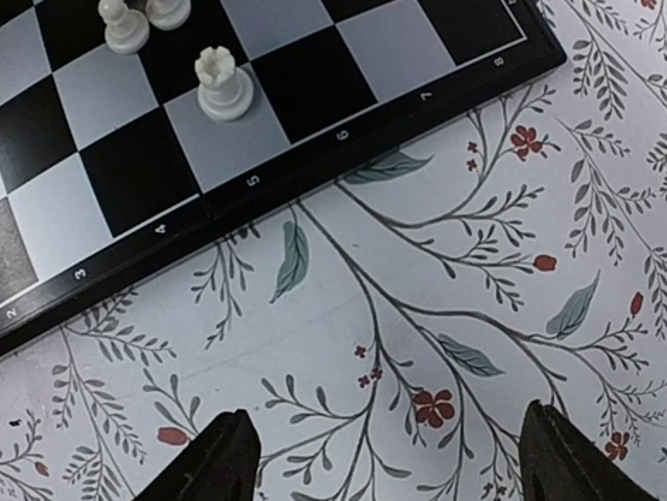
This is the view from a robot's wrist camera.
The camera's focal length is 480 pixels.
* **hand lateral shift for the chessboard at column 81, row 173:** 10 centimetres to the left.
* **finger alignment to the white pawn at column 127, row 31:** 8 centimetres to the left, 7 centimetres up.
* **forward gripper travel left to the white pawn at column 127, row 31:** 8 centimetres.
* **the chessboard forward offset from the fingertips along the tool axis:** 6 centimetres.
* **Camera frame vertical offset sign from the gripper's centerline for the chessboard:** Up.
